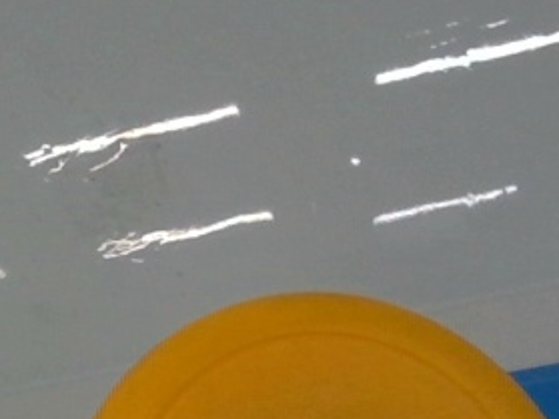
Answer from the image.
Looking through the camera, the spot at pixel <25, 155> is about 69 cm away.
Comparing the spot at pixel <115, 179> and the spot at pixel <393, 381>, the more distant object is the spot at pixel <115, 179>.
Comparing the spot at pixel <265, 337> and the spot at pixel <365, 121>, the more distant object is the spot at pixel <365, 121>.
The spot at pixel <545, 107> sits 68 cm from the camera.
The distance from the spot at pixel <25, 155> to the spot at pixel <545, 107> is 44 cm.
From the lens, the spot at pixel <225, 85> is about 69 cm away.
